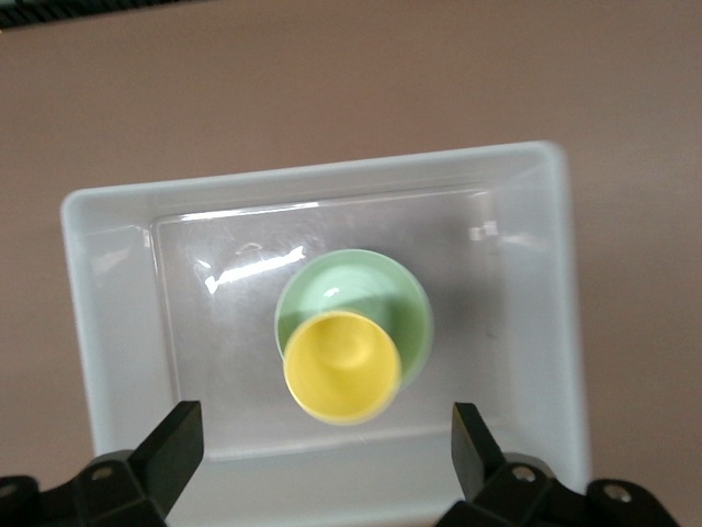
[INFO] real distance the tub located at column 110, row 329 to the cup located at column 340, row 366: 0.173 m
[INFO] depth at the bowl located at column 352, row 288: 0.373 m
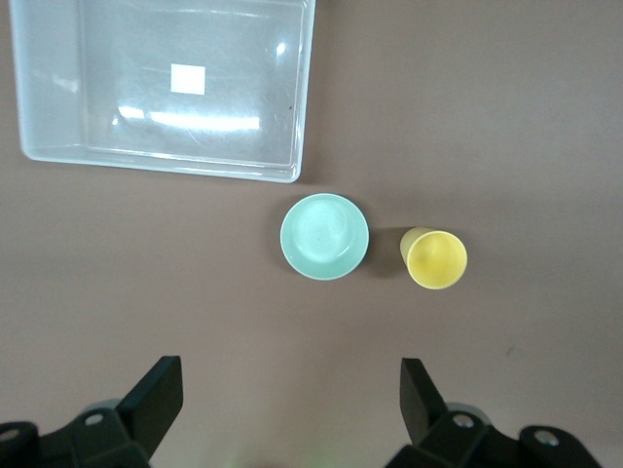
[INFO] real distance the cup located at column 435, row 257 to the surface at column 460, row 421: 0.459 m
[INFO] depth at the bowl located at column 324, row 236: 0.553 m
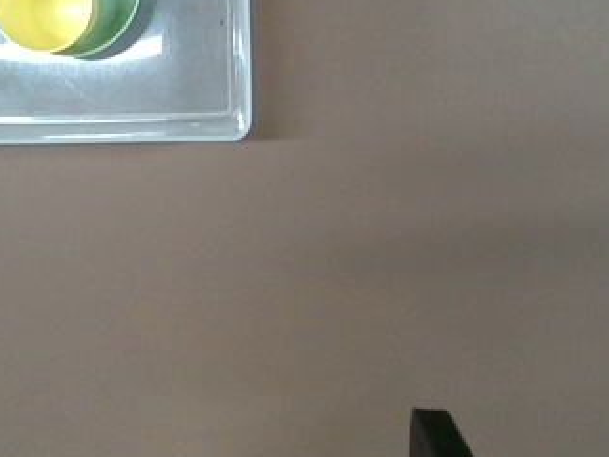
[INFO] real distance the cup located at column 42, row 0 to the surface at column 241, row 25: 0.155 m
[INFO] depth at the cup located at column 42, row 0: 0.544 m
